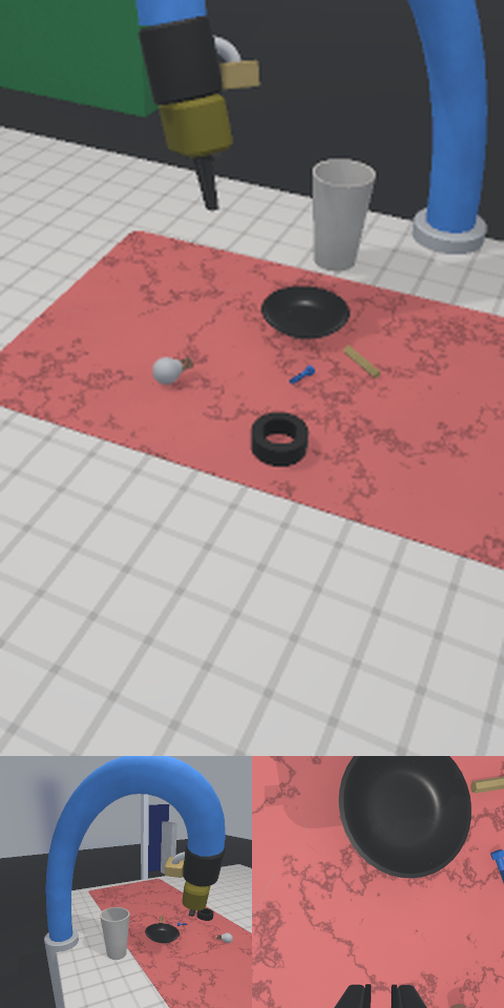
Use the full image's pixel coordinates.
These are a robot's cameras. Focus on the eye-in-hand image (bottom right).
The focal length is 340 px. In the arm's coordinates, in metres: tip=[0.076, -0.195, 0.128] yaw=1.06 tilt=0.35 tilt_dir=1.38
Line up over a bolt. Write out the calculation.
Bolt: pixel (501, 866)
Where the gripper would land: (320, 936)
Offset right in the picture ~ 0.136 m
Offset up in the picture ~ 0.049 m
Picture right, in the arm's axes = (cos(yaw), sin(yaw)) = (cos(1.06), sin(1.06)) = (0.489, 0.872)
Picture up, in the arm's axes = (-sin(yaw), cos(yaw)) = (-0.872, 0.489)
Move = offset right * picture right + offset up * picture up = 0.136 * (0.489, 0.872) + 0.049 * (-0.872, 0.489) = (0.024, 0.143) m
Goal = tip + move = (0.076, -0.195) + (0.024, 0.143) = (0.100, -0.052) m
Length of the move = sqrt(0.024**2 + 0.143**2) = 0.145 m
Lined up to begin with (within 0.02 m)? 0.145 >= 0.02, so no
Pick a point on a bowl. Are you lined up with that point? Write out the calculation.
Bowl: pixel (405, 812)
Where the gripper would land: (320, 936)
Offset right in the picture ~ 0.057 m
Offset up in the picture ~ 0.085 m
Picture right, in the arm's axes = (cos(yaw), sin(yaw)) = (cos(1.06), sin(1.06)) = (0.489, 0.872)
Picture up, in the arm's axes = (-sin(yaw), cos(yaw)) = (-0.872, 0.489)
Move = offset right * picture right + offset up * picture up = 0.057 * (0.489, 0.872) + 0.085 * (-0.872, 0.489) = (-0.046, 0.091) m
Goal = tip + move = (0.076, -0.195) + (-0.046, 0.091) = (0.030, -0.104) m
Length of the move = sqrt((-0.046)**2 + 0.091**2) = 0.102 m
Lined up (within 0.02 m)? 0.102 >= 0.02, so no
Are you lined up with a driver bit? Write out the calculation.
Driver bit: pixel (499, 783)
Where the gripper would land: (320, 936)
Offset right in the picture ~ 0.132 m
Offset up in the picture ~ 0.112 m
Picture right, in the arm's axes = (cos(yaw), sin(yaw)) = (cos(1.06), sin(1.06)) = (0.489, 0.872)
Picture up, in the arm's axes = (-sin(yaw), cos(yaw)) = (-0.872, 0.489)
Move = offset right * picture right + offset up * picture up = 0.132 * (0.489, 0.872) + 0.112 * (-0.872, 0.489) = (-0.033, 0.170) m
Goal = tip + move = (0.076, -0.195) + (-0.033, 0.170) = (0.043, -0.025) m
Length of the move = sqrt((-0.033)**2 + 0.170**2) = 0.173 m
Lined up (within 0.02 m)? 0.173 >= 0.02, so no
